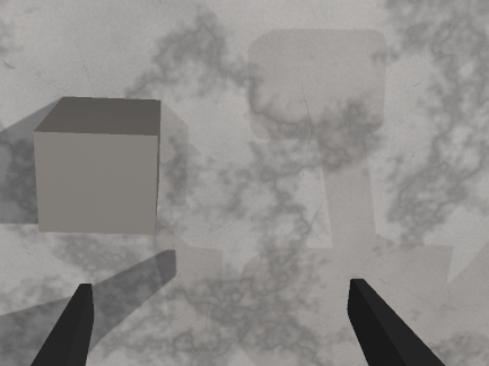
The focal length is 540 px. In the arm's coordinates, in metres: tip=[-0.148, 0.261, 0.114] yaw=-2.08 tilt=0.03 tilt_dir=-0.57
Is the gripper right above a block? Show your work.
Block: at (98, 166)
Spot straight below the gripper: (207, 194)
Gap right in the picture ≈ -0.031 m
Gap up in the picture ≈ 0.026 m
Picture right, in the arm's axes = (cos(yaw), sin(yaw)) = (cos(-2.08), sin(-2.08)) = (-0.487, -0.873)
Picture up, in the arm's axes = (-sin(yaw), cos(yaw)) = (0.873, -0.487)
Move = gap right × picture right + gap up × picture up = -0.031 × (-0.487, -0.873) + 0.026 × (0.873, -0.487) = (0.038, 0.014) m
Target = tip + move = (-0.148, 0.261) + (0.038, 0.014) = (-0.110, 0.275) m
Distance to move = √(0.038² + 0.014²) = 0.040 m
Lined up (within 0.02 m)? 0.040 ≥ 0.02, so no
